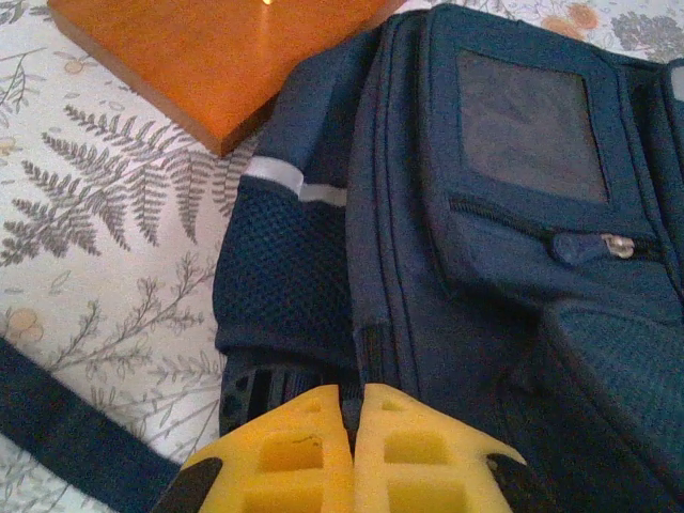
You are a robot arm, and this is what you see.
(1) Depth to the point at (80,472), please. Use centimetres. Digits only.
Solution: 16.2
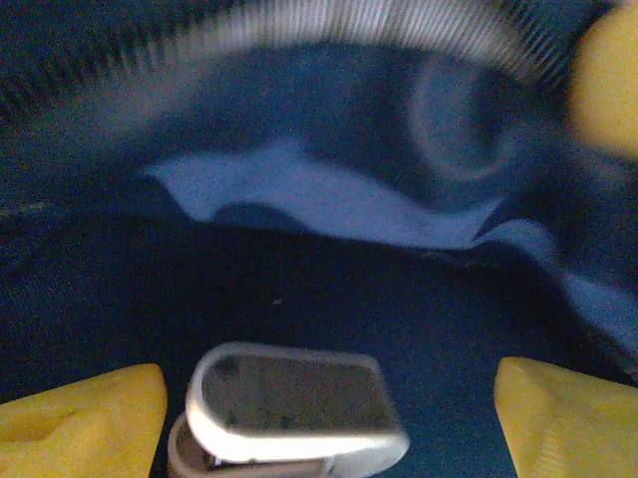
(2) Depth to the point at (123,399), please. Use centimetres. Digits only.
Solution: 7.7
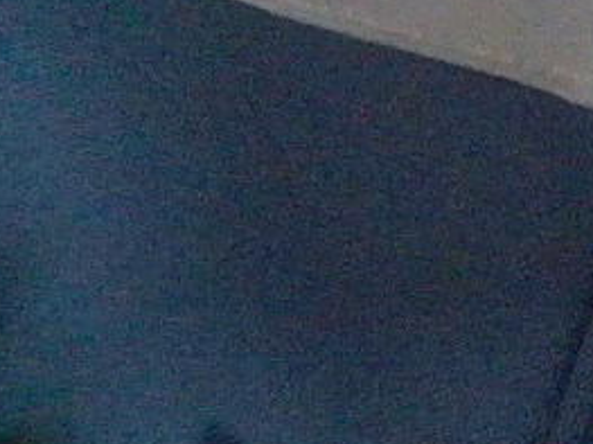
(3) Depth to the point at (364,14), please. Use centimetres. Digits only.
Solution: 11.4
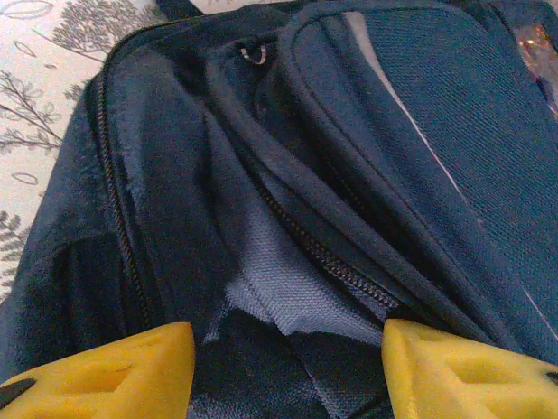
(4) Depth to the point at (494,183), please. Use centimetres. Digits only.
Solution: 14.1
